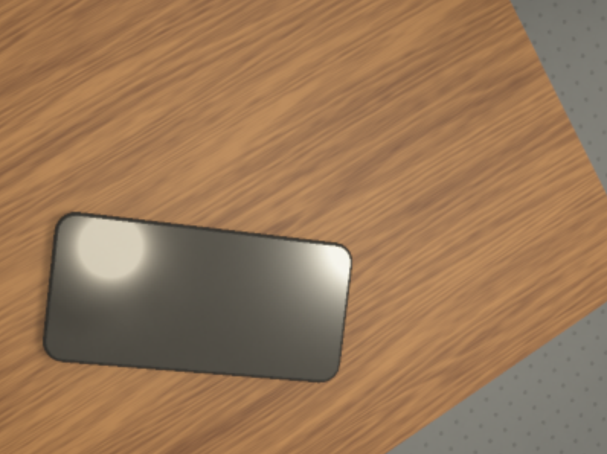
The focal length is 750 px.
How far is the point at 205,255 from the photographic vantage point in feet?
1.151

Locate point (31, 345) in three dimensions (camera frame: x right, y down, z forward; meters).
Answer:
(-0.126, 0.055, 0.335)

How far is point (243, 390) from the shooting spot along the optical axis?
365 millimetres

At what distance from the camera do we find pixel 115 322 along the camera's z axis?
13.32 inches

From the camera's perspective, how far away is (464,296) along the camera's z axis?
400 mm

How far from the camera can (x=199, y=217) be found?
35.8 cm

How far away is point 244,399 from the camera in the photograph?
0.365 meters

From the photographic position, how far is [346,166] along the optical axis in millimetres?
381

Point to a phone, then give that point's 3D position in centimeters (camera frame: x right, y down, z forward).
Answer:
(195, 299), at (-5.1, 3.4, 35.0)

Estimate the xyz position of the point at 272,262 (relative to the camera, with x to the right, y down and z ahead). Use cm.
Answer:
(-1.5, 1.7, 36.1)

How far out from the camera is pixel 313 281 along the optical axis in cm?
36.7

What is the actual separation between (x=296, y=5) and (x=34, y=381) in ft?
0.719
